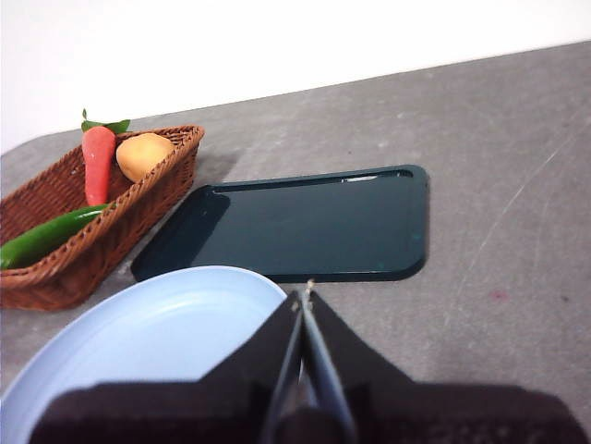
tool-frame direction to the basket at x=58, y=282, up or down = down
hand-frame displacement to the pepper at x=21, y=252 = 0.270 m left, then 0.101 m down, then 0.260 m forward
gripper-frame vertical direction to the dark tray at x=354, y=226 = down
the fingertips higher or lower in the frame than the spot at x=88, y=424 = higher
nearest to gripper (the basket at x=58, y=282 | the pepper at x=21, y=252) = the basket
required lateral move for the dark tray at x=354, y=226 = right
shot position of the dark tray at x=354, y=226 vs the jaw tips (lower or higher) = higher
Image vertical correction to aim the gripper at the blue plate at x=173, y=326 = down
